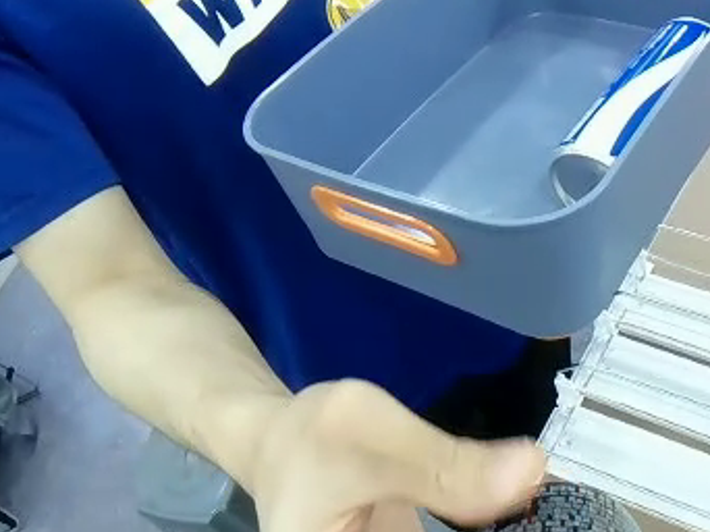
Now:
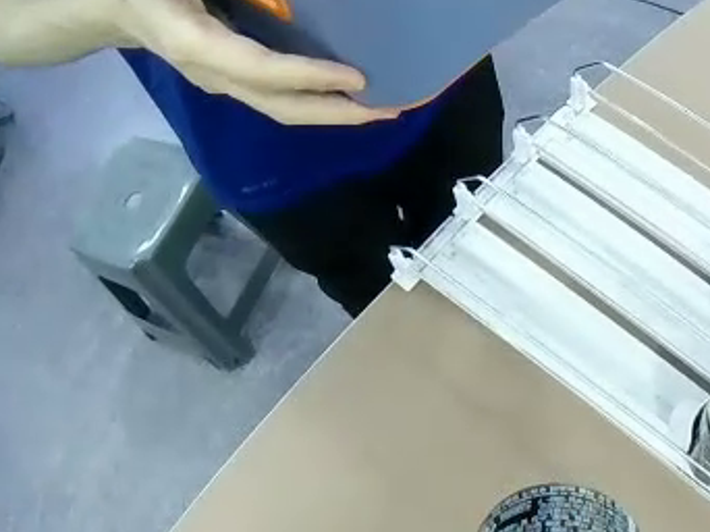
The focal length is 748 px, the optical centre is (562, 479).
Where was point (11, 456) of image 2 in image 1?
out of view
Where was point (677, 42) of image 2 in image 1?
[707, 182]
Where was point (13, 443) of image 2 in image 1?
out of view
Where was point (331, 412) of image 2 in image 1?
out of view
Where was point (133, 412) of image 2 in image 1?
out of view
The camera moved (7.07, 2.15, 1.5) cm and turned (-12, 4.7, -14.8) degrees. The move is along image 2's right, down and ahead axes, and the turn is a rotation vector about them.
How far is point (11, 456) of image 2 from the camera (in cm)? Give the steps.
Same point in image 1: out of view, so can't triangulate
Depth ~ 148.3 cm
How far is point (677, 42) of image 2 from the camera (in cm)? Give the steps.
Same point in image 1: (707, 182)
Lens distortion: too large to triangulate
Depth ~ 63.7 cm
